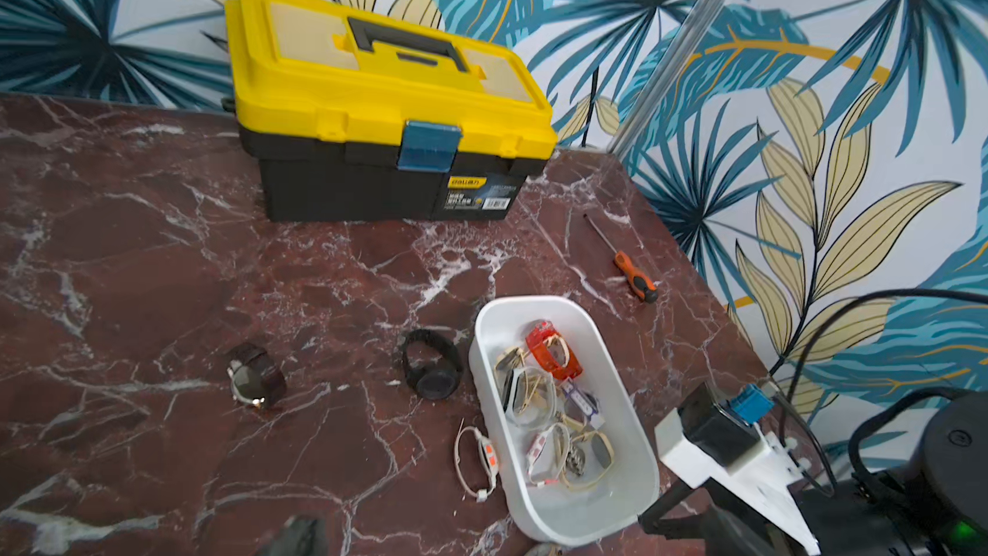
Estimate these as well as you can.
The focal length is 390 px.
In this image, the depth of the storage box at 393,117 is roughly 40.4 centimeters.
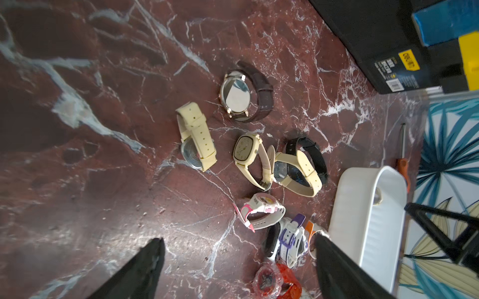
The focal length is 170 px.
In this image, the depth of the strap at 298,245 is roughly 24.2 centimeters.
